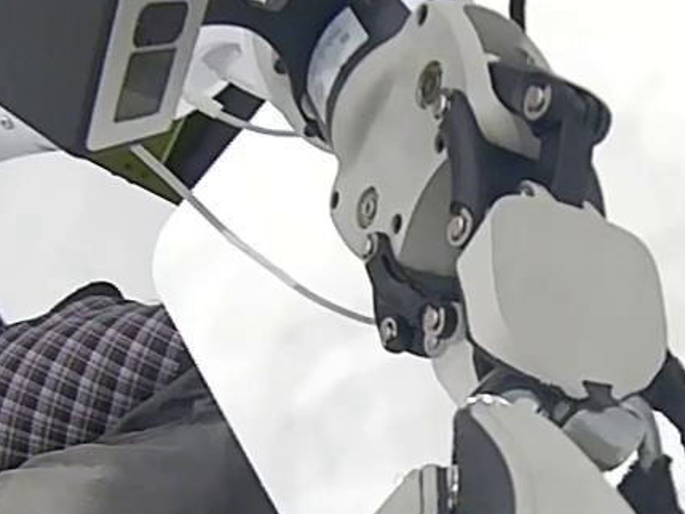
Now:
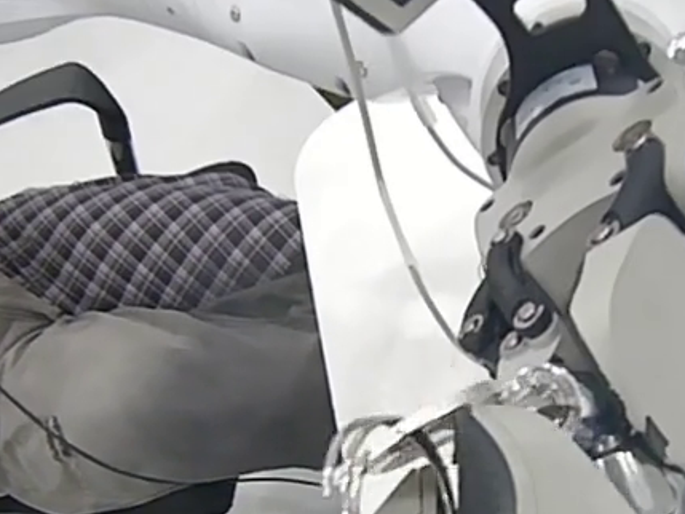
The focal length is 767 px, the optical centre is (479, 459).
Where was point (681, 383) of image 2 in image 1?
moved
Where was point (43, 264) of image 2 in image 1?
out of view
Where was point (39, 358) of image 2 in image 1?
out of view
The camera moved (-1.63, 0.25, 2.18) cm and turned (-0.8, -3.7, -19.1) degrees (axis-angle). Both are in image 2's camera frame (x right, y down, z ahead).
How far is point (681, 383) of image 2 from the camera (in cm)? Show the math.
Same point in image 1: it moved, so can't triangulate
Estimated depth ≈ 18.2 cm
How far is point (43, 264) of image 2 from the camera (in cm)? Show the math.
Same point in image 1: out of view, so can't triangulate
Estimated depth ≈ 82.8 cm
